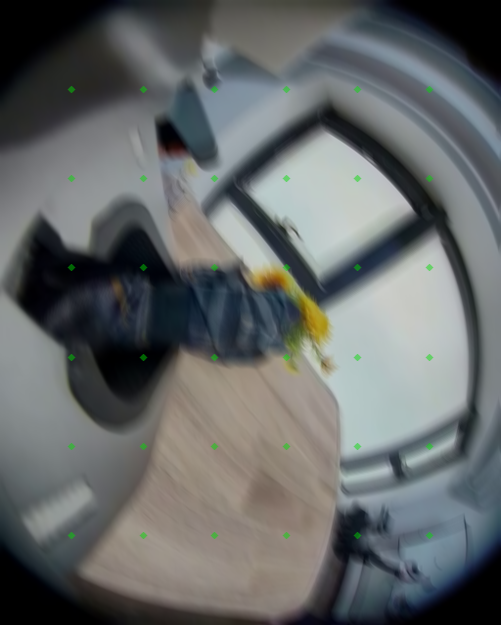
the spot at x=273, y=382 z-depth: 33.1 cm
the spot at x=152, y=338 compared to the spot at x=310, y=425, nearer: the spot at x=152, y=338
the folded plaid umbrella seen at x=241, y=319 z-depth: 9.6 cm
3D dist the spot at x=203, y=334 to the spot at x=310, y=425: 43.4 cm
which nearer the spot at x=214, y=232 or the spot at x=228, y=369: the spot at x=228, y=369
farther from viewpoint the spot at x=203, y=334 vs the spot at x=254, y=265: the spot at x=254, y=265
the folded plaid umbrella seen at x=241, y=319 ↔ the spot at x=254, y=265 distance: 85.3 cm
